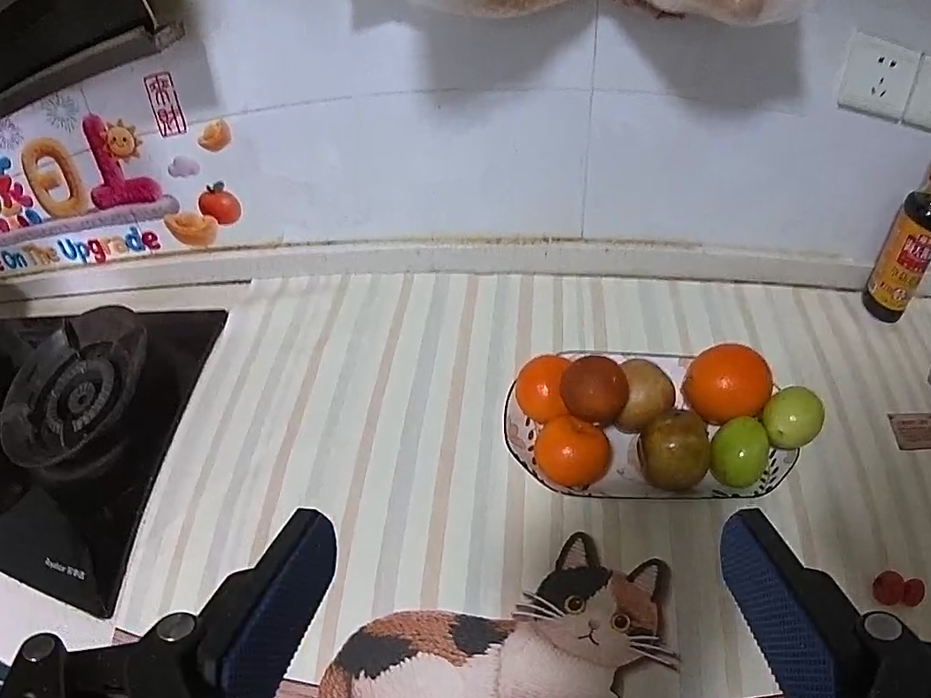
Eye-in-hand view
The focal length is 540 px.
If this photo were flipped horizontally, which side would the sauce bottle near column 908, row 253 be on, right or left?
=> left
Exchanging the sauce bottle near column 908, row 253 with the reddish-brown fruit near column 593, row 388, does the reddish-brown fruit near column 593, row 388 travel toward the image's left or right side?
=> right
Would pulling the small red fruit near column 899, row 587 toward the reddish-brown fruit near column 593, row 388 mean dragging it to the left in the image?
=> yes
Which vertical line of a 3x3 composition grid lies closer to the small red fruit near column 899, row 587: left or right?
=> right
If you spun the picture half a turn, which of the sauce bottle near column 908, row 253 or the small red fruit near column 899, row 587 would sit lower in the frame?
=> the sauce bottle
